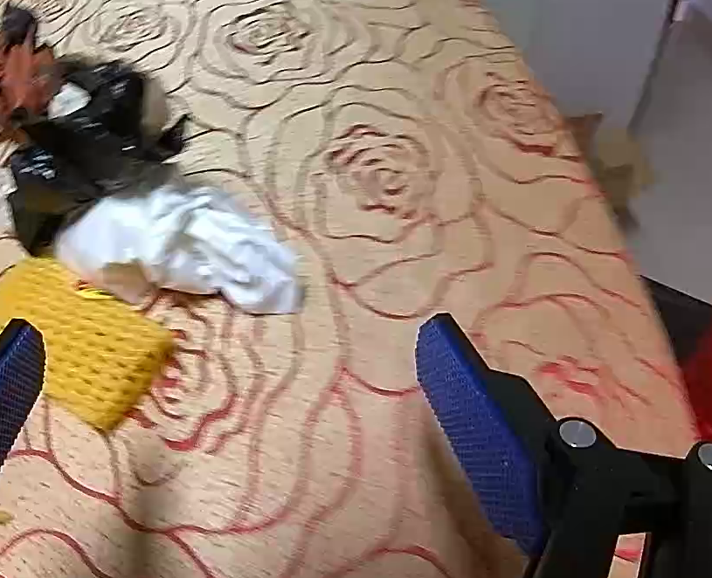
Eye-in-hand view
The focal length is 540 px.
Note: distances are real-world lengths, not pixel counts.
measured distance the point at (x=669, y=404) to the point at (x=2, y=177):
33 cm
estimated depth of the point at (x=59, y=262):
19 cm
the point at (x=449, y=35) vs the point at (x=7, y=282) closest:
the point at (x=7, y=282)
range to the point at (x=2, y=177):
23 cm
the point at (x=465, y=118) depth value:
27 cm
